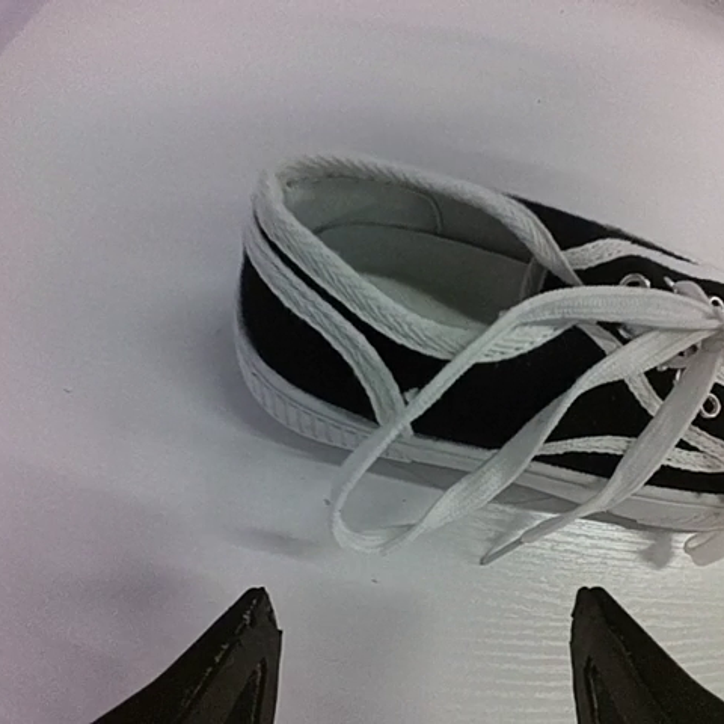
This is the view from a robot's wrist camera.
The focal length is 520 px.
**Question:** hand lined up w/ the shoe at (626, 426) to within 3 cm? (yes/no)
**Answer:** no

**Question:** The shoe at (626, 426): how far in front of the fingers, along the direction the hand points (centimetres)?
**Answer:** 5.2 cm along the approach axis.

